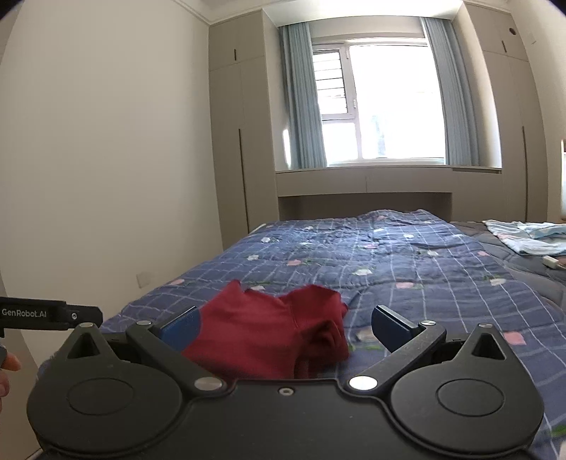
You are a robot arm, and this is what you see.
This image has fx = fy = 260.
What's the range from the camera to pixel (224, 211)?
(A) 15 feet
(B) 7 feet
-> (B)
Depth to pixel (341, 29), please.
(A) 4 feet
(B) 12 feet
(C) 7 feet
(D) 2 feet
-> (C)
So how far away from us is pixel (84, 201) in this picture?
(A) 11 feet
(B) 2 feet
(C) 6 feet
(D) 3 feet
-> (D)
